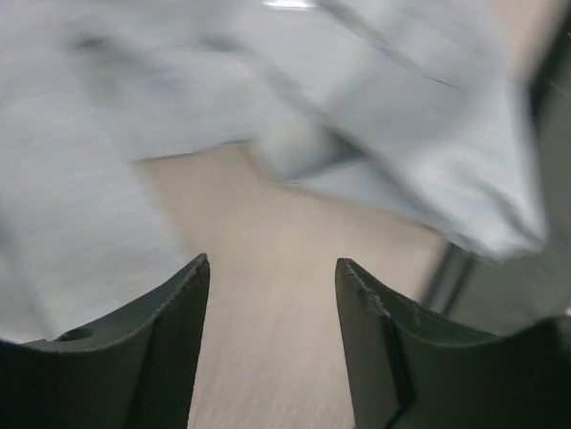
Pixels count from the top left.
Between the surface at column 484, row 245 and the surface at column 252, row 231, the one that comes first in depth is the surface at column 484, row 245.
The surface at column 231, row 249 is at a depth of twenty-seven centimetres.
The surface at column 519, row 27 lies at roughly twenty-five centimetres from the camera.
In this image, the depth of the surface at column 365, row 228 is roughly twenty-eight centimetres.
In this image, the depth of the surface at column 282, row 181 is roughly twenty-six centimetres.
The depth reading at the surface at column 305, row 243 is twenty-seven centimetres.
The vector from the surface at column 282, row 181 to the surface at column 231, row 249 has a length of six centimetres.
